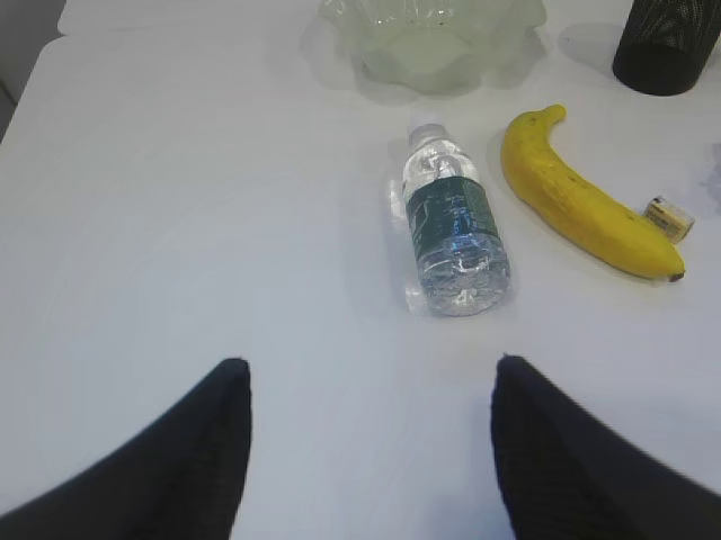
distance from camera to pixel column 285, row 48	0.606m.
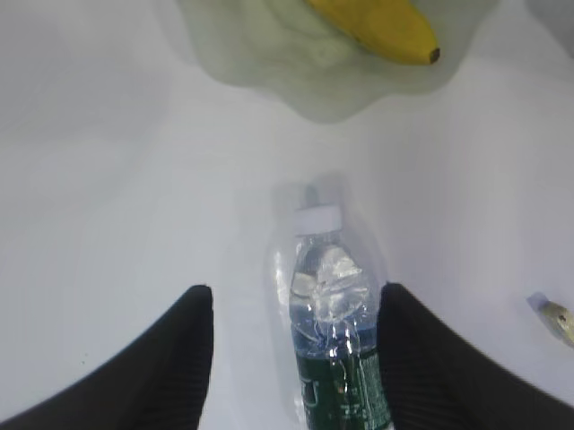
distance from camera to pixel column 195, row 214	0.327m.
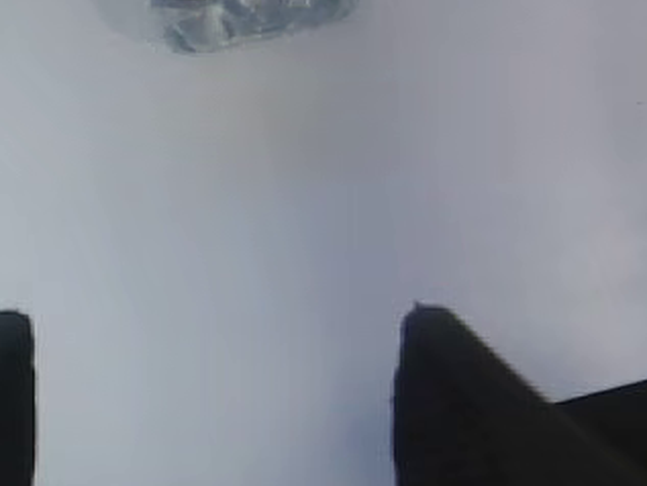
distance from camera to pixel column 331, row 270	0.321m.
